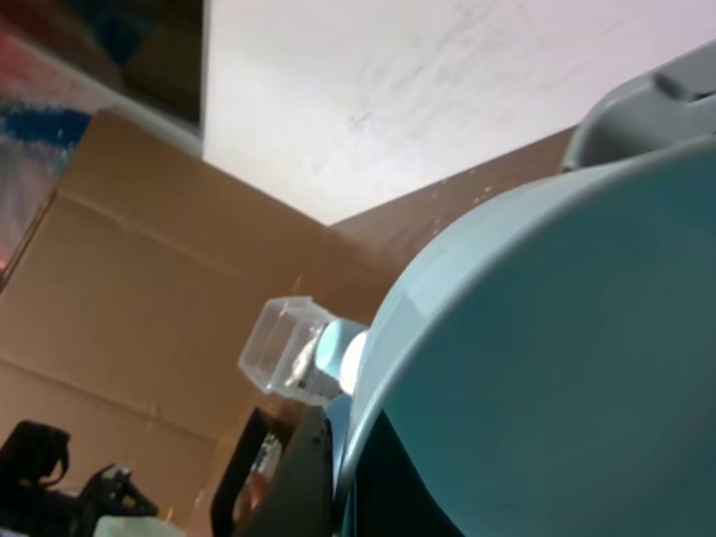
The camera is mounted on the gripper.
Pixel x=251, y=44 and pixel x=129, y=214: which one is nearer to the camera? Reply in plain English.
=> In the depth comparison of pixel x=251, y=44 and pixel x=129, y=214, the closer one is pixel x=251, y=44.
Pixel x=337, y=258 is how far from pixel x=354, y=69? Reply in plain English.
=> A string stretched from pixel x=354, y=69 to pixel x=337, y=258 would measure 52.7 cm.
Give me the direct distance from pixel x=242, y=333 to pixel x=251, y=44. Reply in plain English.
=> The distance of pixel x=242, y=333 from pixel x=251, y=44 is about 78.5 cm.
I need to know which is nearer the camera, pixel x=354, y=69 or pixel x=549, y=94. Reply in plain English.
=> Checking pixel x=354, y=69 against pixel x=549, y=94, the one with less depth is pixel x=549, y=94.
closer one? pixel x=349, y=200 / pixel x=242, y=333
Reply in plain English.
=> Of pixel x=349, y=200 and pixel x=242, y=333, the lower depth value goes to pixel x=349, y=200.
What's the camera depth reading for pixel x=337, y=258? Reply in plain English.
=> Pixel x=337, y=258 is at a depth of 100.2 cm.
